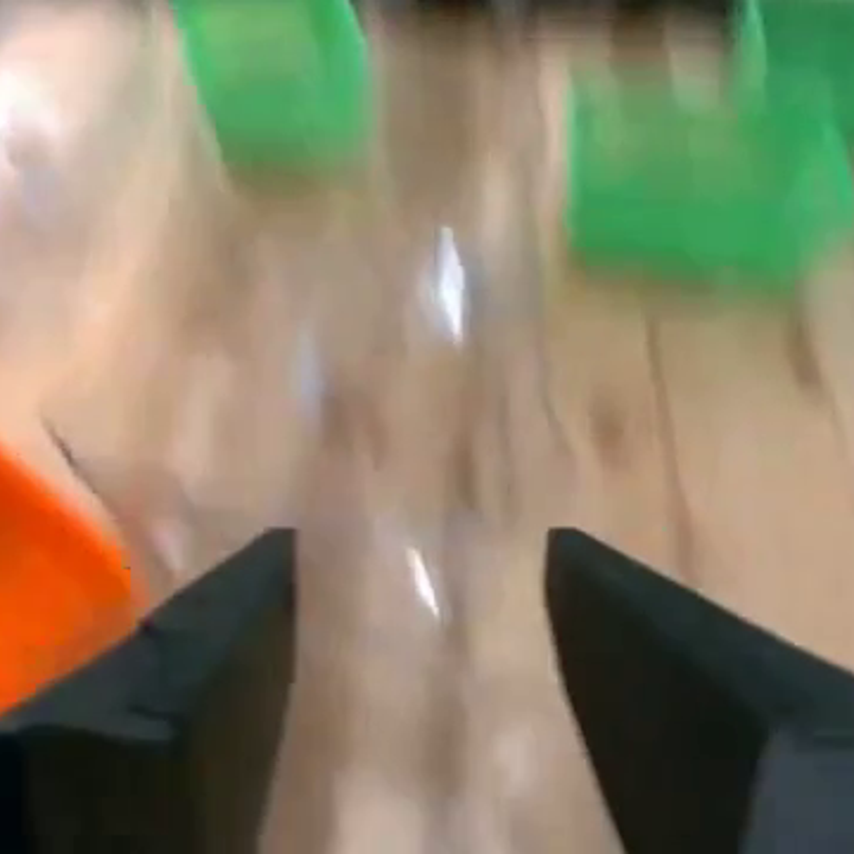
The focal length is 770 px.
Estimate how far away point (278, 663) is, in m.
0.091
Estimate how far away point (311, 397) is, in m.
0.406
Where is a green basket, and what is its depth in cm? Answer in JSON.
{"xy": [276, 51], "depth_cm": 52.6}
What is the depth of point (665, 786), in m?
0.074
